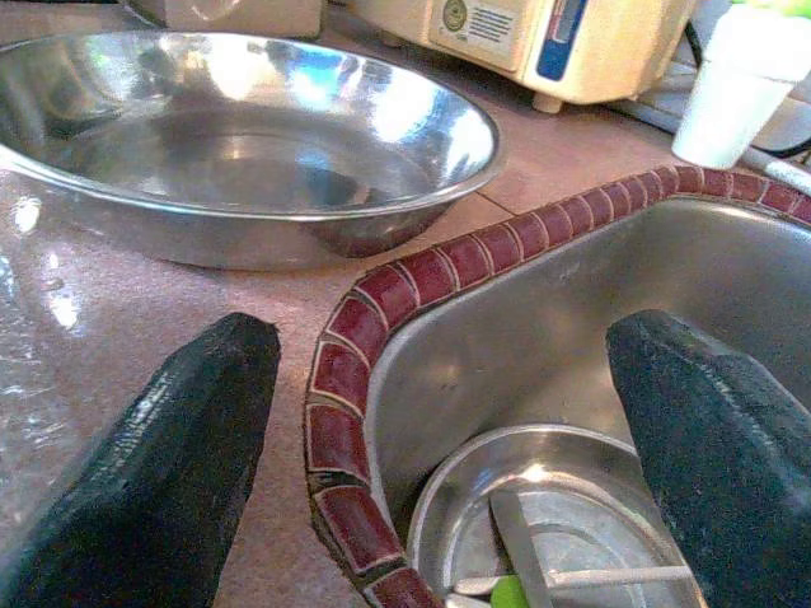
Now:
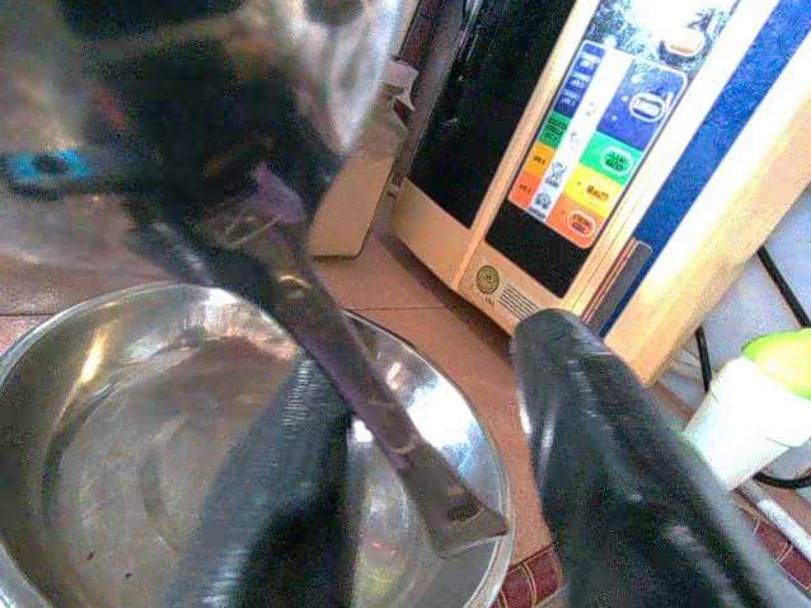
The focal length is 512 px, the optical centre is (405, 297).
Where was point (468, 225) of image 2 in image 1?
out of view
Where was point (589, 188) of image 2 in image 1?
out of view
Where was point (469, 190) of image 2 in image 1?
out of view
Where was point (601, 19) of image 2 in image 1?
out of view
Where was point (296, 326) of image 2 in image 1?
moved
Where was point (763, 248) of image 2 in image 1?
out of view
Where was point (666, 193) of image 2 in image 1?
out of view
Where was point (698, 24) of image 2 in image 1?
out of view
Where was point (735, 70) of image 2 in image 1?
out of view
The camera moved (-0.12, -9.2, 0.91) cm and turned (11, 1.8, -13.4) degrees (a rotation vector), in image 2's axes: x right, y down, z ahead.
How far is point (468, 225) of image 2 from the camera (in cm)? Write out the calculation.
Match in image 1: out of view, so can't triangulate
Depth by eye ≈ 35.3 cm
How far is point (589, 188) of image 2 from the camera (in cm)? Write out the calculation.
Match in image 1: out of view, so can't triangulate
Depth by eye ≈ 28.8 cm
